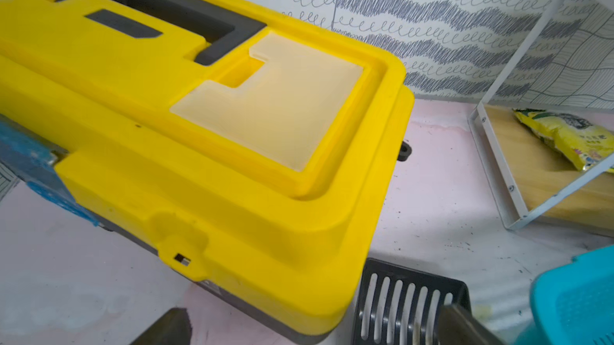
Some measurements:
The black slotted scoop — how far ahead of the fingertips along the approach axis? Answer in a sentence.
Along the gripper's pointing direction, the black slotted scoop lies ahead of the fingertips by 4.0 inches.

What's the distance from the claw tips to the yellow bag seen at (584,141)? Answer in a sentence.
Distance from the claw tips to the yellow bag is estimated at 17.2 inches.

How much left-right adjustment before the fingers are lined up with the black slotted scoop? Answer in a sentence.
The off-center distance of the black slotted scoop from the gripper centerline is 3.2 inches to the right.

